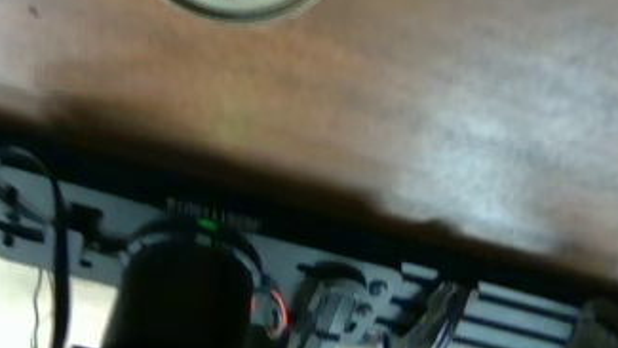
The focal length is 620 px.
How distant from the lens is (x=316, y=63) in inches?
10.14

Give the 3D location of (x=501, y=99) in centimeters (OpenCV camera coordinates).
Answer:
(8.2, -3.2, 26.7)

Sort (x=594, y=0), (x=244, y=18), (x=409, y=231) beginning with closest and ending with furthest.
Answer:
(x=244, y=18) → (x=594, y=0) → (x=409, y=231)

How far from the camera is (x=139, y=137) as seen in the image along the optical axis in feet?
0.945

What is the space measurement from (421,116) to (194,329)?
131 millimetres

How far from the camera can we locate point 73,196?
0.276 meters

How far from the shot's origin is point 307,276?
0.316 meters

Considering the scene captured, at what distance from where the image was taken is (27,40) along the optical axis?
252 mm

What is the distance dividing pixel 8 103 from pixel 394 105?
6.94 inches

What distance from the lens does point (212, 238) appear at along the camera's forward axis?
0.922ft

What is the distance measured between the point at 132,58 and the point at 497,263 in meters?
0.216

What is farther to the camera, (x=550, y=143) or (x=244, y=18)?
(x=550, y=143)

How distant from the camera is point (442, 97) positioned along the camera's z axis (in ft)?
0.878

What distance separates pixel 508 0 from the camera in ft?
0.773

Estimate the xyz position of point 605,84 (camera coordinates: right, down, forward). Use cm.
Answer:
(12.3, -3.8, 26.1)

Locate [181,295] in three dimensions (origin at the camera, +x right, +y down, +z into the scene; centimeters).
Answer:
(-5.2, 4.9, 25.3)

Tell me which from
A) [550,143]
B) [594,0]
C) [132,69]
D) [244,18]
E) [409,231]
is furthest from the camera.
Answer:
[409,231]

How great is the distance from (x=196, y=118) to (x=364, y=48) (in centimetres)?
8.3

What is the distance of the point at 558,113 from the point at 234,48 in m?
0.142

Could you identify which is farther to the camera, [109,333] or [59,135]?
[59,135]

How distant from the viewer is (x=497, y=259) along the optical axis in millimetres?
340

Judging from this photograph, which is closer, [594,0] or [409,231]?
[594,0]

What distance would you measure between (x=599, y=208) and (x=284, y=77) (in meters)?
0.169
